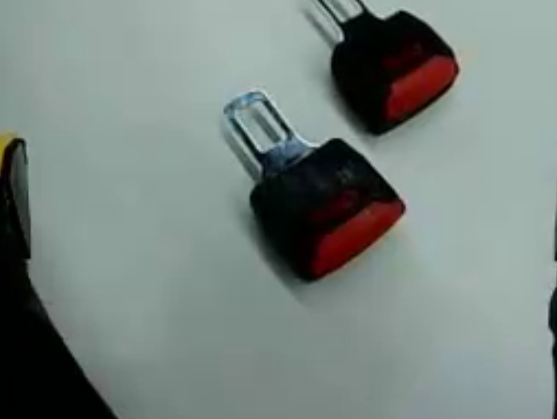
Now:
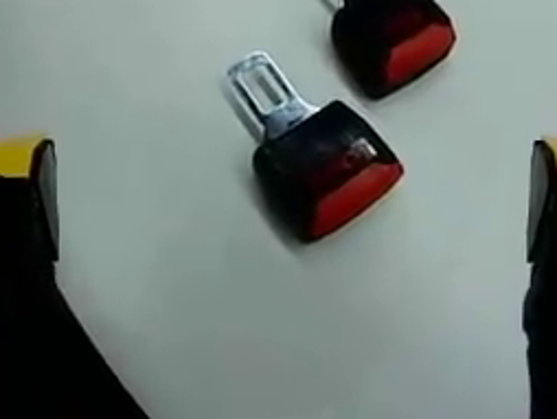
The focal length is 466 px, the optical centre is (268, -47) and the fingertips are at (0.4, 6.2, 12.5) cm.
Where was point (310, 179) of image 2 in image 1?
[310, 219]
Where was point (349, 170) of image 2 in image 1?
[350, 208]
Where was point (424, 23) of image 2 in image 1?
[426, 55]
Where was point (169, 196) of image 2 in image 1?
[167, 234]
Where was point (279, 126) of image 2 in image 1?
[277, 164]
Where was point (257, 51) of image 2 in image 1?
[254, 88]
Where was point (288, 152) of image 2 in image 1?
[286, 191]
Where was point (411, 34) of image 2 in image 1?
[412, 67]
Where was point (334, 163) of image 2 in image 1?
[334, 202]
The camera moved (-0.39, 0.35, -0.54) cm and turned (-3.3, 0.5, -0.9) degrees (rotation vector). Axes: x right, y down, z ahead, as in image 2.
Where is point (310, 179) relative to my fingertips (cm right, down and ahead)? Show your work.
Match in image 1: (310, 219)
Lens distortion: too large to triangulate
Depth by eye ≈ 17.1 cm
Right of the camera ≈ 1.7 cm
Down from the camera ≈ 9.1 cm
Offset = (right, down, depth) − fingertips = (1.7, 9.1, 17.1) − (0.4, 6.2, 12.5) = (1.3, 2.9, 4.6) cm
Between the fingers? no
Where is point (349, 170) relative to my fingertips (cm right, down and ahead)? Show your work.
Match in image 1: (350, 208)
Lens distortion: too large to triangulate
Depth by eye ≈ 17.4 cm
Right of the camera ≈ 3.3 cm
Down from the camera ≈ 8.9 cm
Offset = (right, down, depth) − fingertips = (3.3, 8.9, 17.4) − (0.4, 6.2, 12.5) = (2.9, 2.7, 4.9) cm
Between the fingers? no
